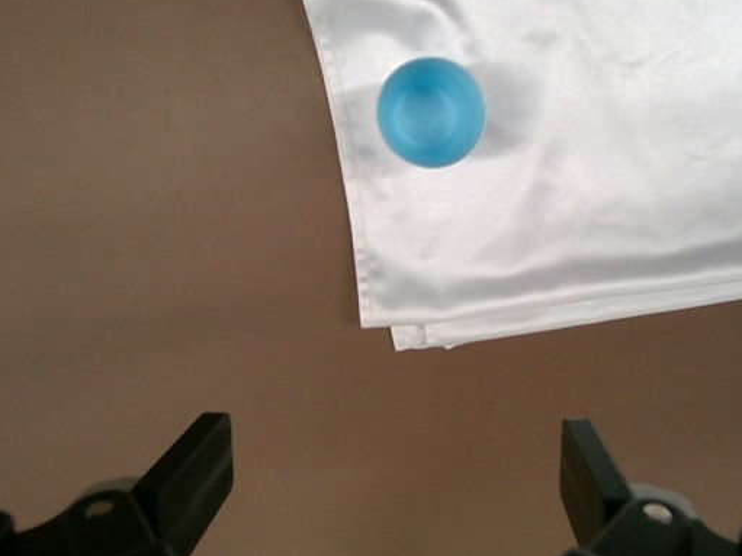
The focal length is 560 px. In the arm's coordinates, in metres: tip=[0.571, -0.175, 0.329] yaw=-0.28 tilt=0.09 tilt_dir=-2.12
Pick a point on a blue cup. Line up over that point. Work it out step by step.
Blue cup: at (429, 113)
Where the gripper would land: (430, 235)
Offset right in the image ≈ 0.004 m
Offset up in the image ≈ 0.100 m
Image right, in the arm's axes = (cos(yaw), sin(yaw)) = (cos(-0.28), sin(-0.28)) = (0.961, -0.276)
Image up, in the arm's axes = (-sin(yaw), cos(yaw)) = (0.276, 0.961)
Move = offset right · image right + offset up · image up = 0.004 · (0.961, -0.276) + 0.100 · (0.276, 0.961) = (0.031, 0.095) m
Goal = tip + move = (0.571, -0.175) + (0.031, 0.095) = (0.602, -0.080) m
Length of the move = √(0.031² + 0.095²) = 0.100 m
Lined up before moving (within 0.02 m)? 0.100 ≥ 0.02, so no
